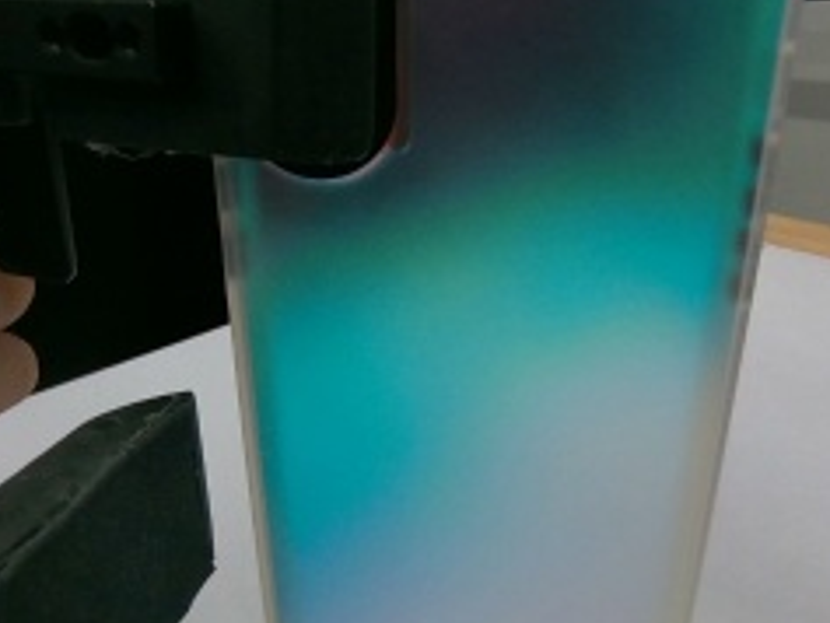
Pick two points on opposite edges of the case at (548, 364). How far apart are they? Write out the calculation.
Real size ≈ 6.0 cm
Endpoints: (239, 364), (737, 364)
Apparent size = 737 − 239 = 498 px
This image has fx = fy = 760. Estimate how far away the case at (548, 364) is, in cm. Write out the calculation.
Distance = focal length × real size / apparent size = 760 × 6.0 / 498 = 9.2 cm
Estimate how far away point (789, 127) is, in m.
1.58
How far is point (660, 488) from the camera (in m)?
0.10
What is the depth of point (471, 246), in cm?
8.3
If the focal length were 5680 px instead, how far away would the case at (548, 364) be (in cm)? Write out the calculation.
Distance = focal length × real size / apparent size = 5680 × 6.0 / 498 = 68.4 cm
